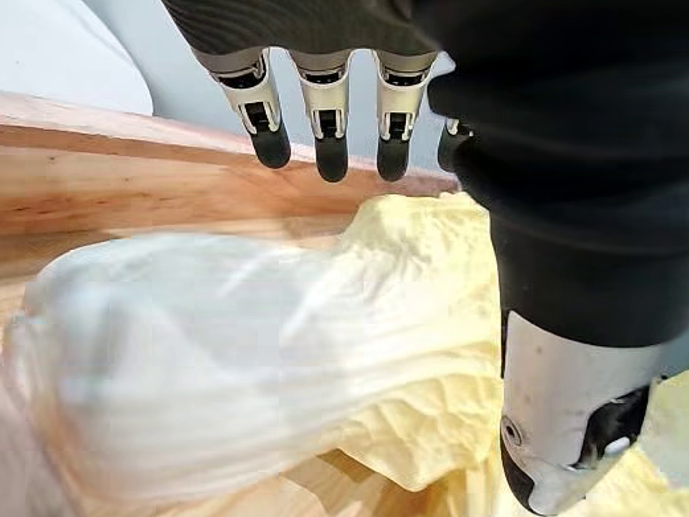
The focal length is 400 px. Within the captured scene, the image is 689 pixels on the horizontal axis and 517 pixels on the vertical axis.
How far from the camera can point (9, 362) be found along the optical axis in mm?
109

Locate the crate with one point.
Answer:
(74,181)

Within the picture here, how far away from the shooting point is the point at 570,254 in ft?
0.193

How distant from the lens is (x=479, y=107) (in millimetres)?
54

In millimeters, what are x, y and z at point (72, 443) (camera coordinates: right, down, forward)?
(-71, 49, 109)

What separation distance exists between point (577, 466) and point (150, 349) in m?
0.116

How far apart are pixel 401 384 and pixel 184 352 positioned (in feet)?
0.306

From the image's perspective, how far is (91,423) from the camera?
10.9cm

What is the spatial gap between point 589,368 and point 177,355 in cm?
11.1

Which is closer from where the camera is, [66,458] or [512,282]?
[512,282]

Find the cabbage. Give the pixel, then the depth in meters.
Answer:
(206,355), 0.133 meters

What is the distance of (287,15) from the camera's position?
78 millimetres

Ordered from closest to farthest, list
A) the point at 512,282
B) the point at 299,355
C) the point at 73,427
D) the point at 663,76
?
the point at 663,76 < the point at 512,282 < the point at 73,427 < the point at 299,355

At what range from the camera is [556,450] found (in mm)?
82

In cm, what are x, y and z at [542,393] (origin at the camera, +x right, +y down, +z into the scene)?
(4.0, 2.7, 7.7)

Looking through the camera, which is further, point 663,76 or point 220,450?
point 220,450

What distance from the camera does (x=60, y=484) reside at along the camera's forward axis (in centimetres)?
7.7

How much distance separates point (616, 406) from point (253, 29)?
0.103 m

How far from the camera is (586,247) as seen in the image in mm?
55
